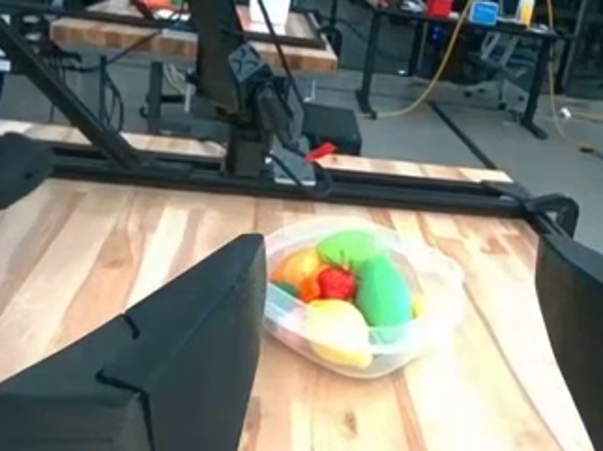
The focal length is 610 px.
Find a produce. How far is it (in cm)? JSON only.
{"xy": [336, 326], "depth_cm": 43.6}
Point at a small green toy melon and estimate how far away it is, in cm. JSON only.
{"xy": [349, 246], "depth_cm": 53.8}
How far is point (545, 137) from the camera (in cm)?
448.4
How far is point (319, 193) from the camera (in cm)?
74.1
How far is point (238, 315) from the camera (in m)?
0.083
